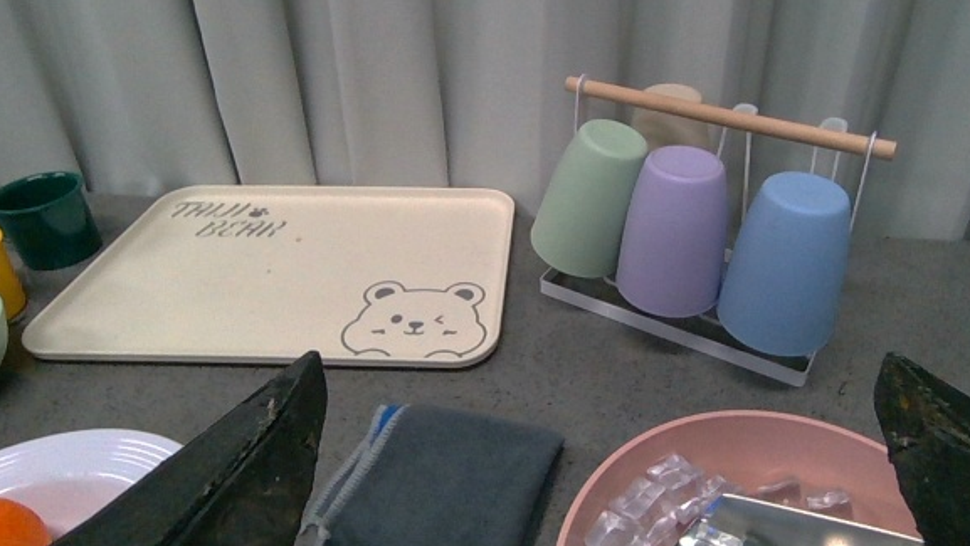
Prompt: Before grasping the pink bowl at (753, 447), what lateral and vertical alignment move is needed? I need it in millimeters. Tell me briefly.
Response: About 104mm to the right and 199mm down.

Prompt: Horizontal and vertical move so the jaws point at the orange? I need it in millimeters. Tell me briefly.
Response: The move is 273mm to the left and 244mm down.

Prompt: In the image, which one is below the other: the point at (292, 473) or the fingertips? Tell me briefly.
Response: The point at (292, 473) appears below the fingertips in the image.

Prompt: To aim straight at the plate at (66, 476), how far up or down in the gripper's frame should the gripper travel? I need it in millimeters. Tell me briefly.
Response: 263mm down in the wrist view.

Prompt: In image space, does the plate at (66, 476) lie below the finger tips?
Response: Yes.

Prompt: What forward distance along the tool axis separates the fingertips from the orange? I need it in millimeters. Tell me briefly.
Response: Roughly 139mm.

